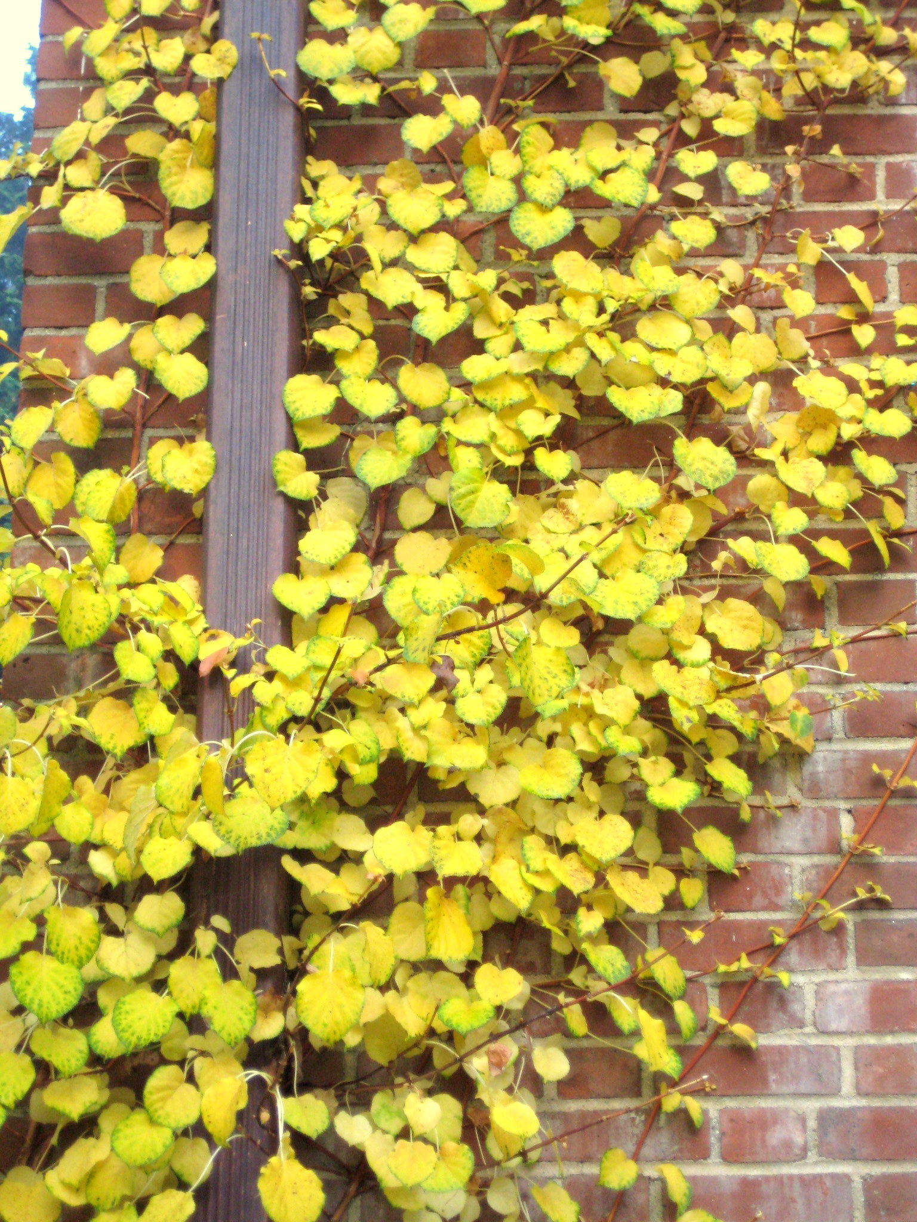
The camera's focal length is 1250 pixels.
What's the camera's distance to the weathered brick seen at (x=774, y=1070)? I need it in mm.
About 1326 mm.
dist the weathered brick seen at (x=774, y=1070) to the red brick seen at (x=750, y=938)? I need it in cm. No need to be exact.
About 14 cm.
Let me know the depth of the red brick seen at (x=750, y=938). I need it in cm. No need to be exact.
About 135 cm.
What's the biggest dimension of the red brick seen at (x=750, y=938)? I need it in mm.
About 201 mm.
